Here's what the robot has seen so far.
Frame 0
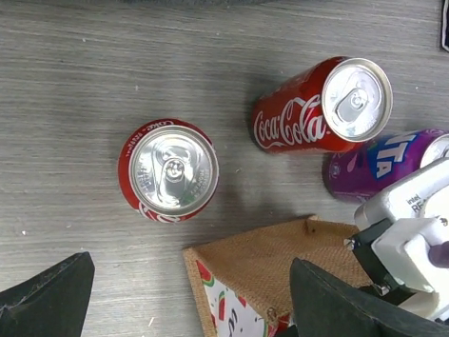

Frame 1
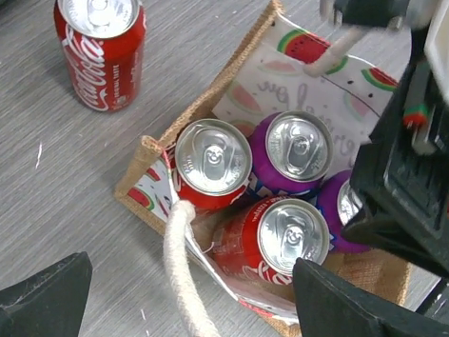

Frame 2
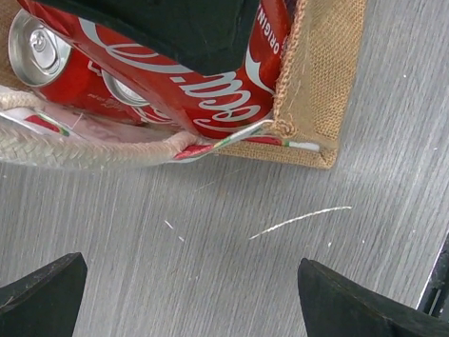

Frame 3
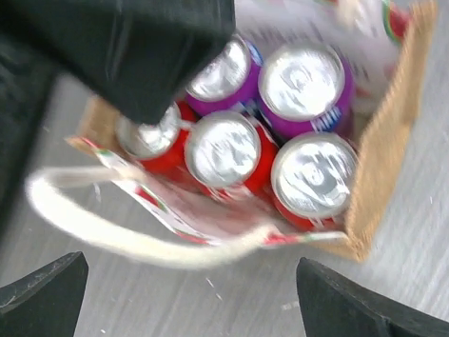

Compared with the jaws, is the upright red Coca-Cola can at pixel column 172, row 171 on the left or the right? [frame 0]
Left.
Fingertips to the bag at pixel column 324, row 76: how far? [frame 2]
16.7 cm.
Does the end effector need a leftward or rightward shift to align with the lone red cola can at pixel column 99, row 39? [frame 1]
Left.
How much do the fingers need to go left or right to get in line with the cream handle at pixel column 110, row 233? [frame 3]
2.8 cm left.
